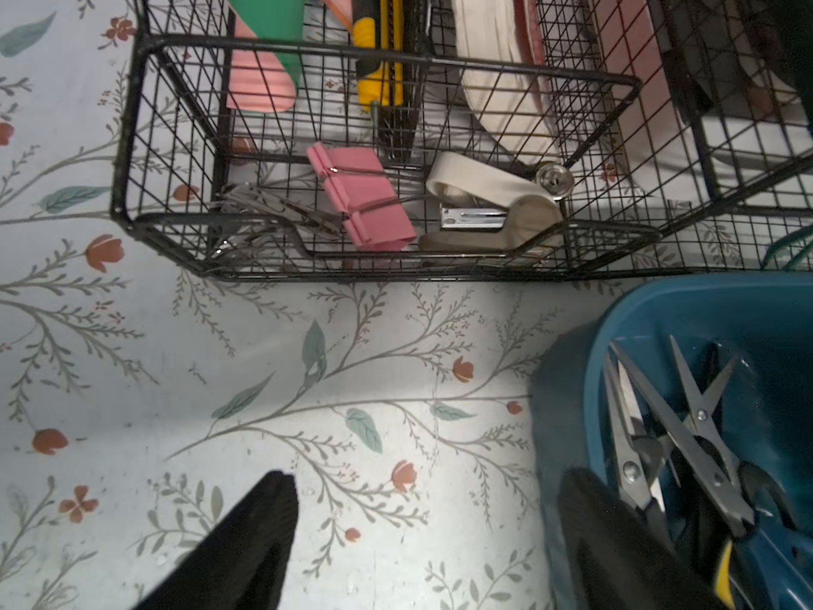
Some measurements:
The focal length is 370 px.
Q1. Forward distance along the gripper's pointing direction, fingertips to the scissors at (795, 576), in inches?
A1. 0.7

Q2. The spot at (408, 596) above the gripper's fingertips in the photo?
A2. no

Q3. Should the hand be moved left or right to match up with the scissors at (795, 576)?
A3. right

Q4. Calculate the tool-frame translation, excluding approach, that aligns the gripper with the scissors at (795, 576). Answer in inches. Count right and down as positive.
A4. (5.8, 3.0)

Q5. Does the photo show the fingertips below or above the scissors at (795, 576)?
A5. above

